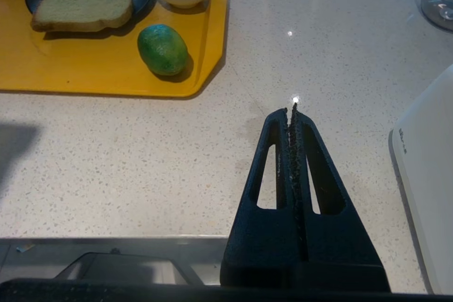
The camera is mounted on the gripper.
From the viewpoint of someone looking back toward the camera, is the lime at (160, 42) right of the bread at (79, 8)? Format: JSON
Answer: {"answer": "no"}
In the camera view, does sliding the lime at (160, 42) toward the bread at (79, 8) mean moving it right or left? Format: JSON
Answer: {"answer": "left"}
